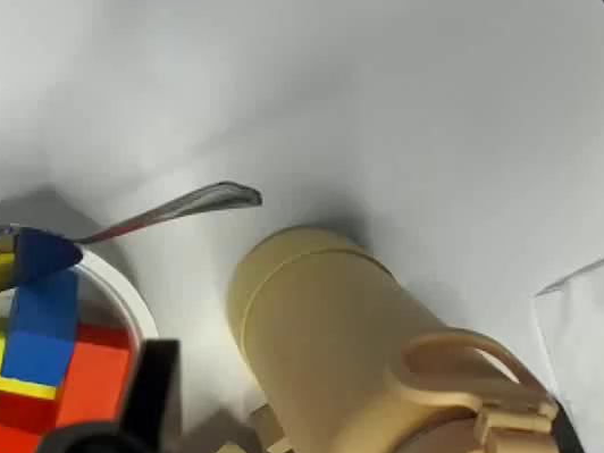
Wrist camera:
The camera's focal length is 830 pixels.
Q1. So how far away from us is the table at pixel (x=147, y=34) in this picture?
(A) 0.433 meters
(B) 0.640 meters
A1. A

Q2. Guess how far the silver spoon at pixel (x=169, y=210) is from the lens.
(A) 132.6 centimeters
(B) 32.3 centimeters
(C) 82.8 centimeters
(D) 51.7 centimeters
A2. B

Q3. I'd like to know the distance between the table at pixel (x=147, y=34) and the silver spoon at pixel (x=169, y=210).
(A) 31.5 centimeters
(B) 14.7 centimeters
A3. B

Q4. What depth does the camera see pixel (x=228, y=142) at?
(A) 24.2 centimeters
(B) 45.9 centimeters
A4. B

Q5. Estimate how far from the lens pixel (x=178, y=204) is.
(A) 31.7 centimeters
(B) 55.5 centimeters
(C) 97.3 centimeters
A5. A

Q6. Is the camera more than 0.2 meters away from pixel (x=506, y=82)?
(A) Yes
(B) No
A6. A

